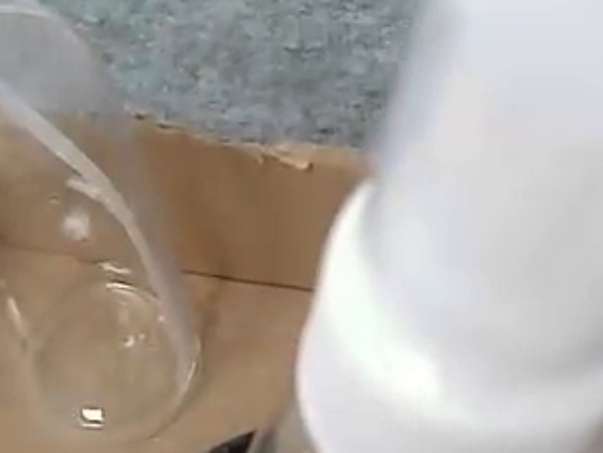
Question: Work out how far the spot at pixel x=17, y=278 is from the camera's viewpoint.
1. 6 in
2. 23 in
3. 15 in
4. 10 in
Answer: 1. 6 in

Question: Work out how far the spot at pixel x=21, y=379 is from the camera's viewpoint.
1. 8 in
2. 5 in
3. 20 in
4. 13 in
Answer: 1. 8 in

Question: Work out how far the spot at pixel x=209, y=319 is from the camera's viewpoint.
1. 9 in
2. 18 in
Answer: 1. 9 in

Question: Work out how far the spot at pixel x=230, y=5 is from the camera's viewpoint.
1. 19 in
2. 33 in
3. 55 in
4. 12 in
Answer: 4. 12 in

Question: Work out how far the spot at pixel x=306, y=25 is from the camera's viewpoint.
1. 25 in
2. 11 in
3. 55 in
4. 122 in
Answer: 2. 11 in

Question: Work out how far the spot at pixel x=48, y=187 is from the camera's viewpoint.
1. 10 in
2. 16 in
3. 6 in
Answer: 3. 6 in

